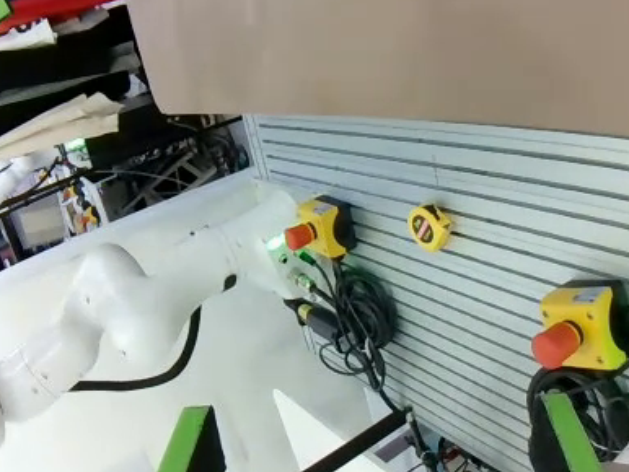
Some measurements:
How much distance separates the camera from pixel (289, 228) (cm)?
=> 92.6 centimeters
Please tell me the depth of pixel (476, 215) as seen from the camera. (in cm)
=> 69.8 centimeters
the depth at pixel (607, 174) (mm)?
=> 514 millimeters
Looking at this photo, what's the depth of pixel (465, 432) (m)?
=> 0.915 meters
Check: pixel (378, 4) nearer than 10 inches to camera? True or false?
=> false
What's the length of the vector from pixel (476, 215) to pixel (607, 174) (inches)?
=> 8.1 inches
